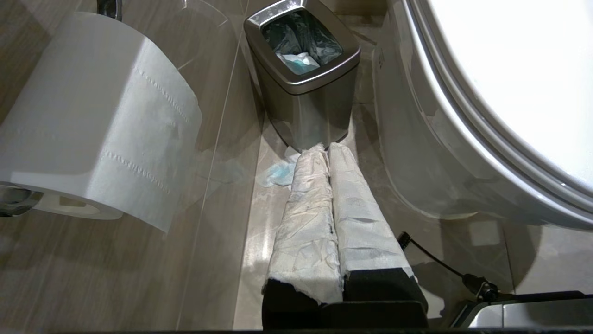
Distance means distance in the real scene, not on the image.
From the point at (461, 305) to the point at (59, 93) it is 69.2 centimetres.
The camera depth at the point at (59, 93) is 14.4 centimetres.
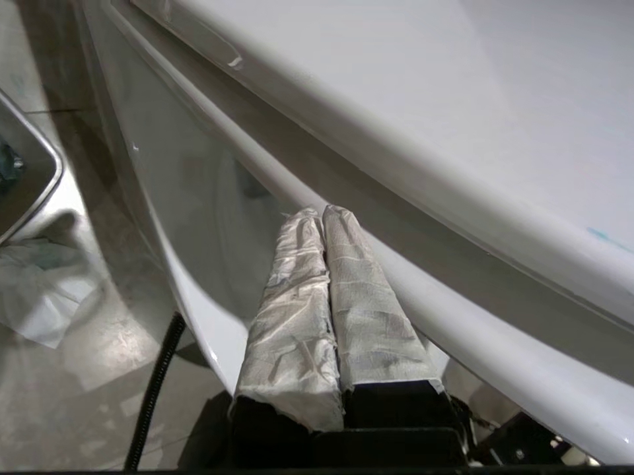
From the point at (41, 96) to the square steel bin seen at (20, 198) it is 32.5 centimetres.
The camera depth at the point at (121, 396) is 70.7 centimetres.
